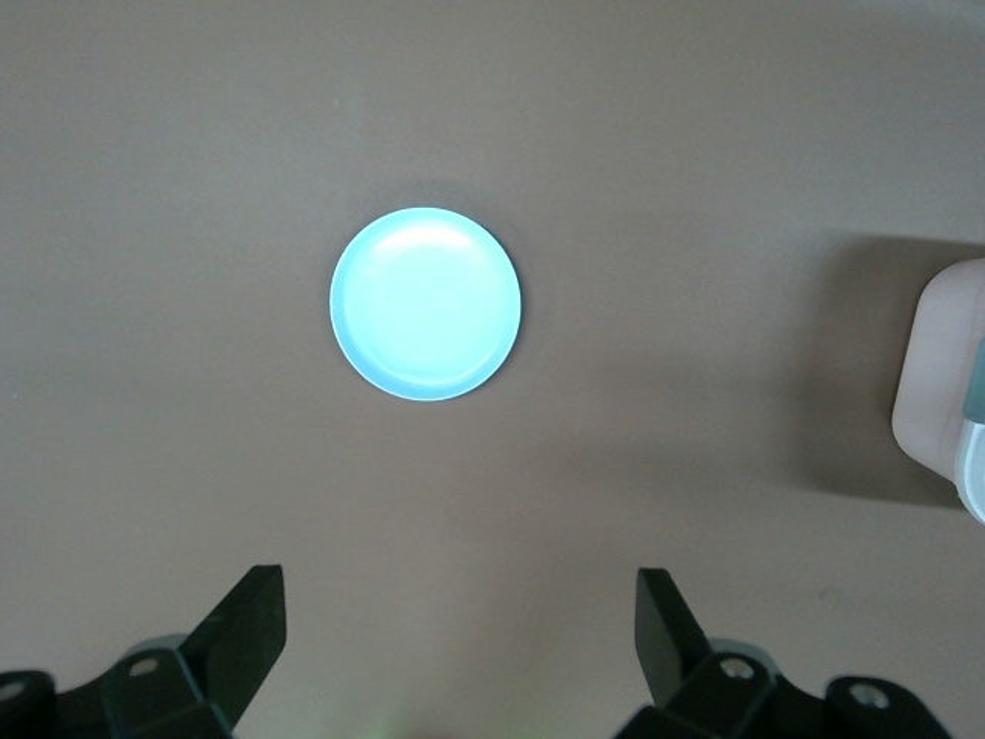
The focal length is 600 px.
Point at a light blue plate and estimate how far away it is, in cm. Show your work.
Position in the image: (425, 288)
Edges: (425, 208), (425, 399)
Size in the image = 399 - 208 = 191 px
True size ≈ 18.4 cm
Distance = focal length * true size / size in the image = 600 * 18.4 / 191 = 57.8 cm
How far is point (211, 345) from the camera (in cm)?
60.9
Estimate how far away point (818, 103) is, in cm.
54.2
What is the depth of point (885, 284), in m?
0.566
